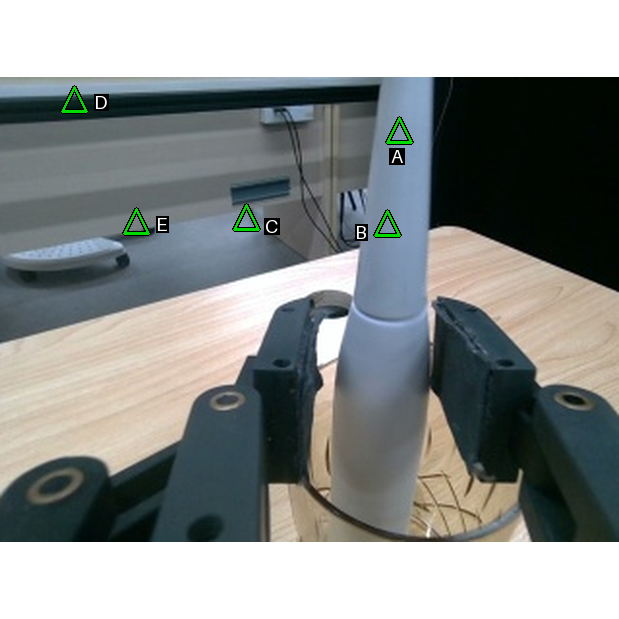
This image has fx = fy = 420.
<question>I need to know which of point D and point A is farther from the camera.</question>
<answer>Point D, by depth.</answer>
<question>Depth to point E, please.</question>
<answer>Looks like 48.0in.</answer>
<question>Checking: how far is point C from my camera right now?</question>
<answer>The depth is 81.9in.</answer>
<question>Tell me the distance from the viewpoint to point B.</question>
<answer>That's 3.3in.</answer>
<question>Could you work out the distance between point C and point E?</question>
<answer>Close to 35.5in.</answer>
